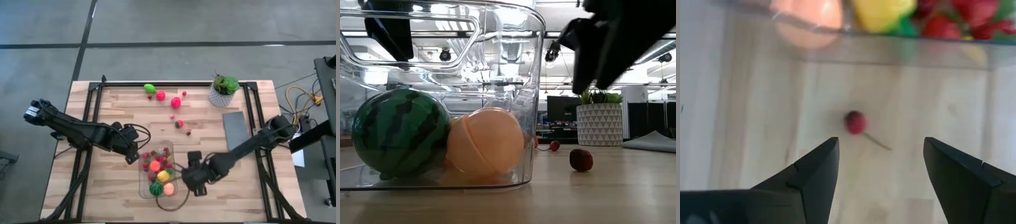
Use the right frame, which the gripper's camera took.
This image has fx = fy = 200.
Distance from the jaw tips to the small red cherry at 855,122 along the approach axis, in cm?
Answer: 6.1 centimetres
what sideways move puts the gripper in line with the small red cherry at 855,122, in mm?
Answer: left: 21 millimetres
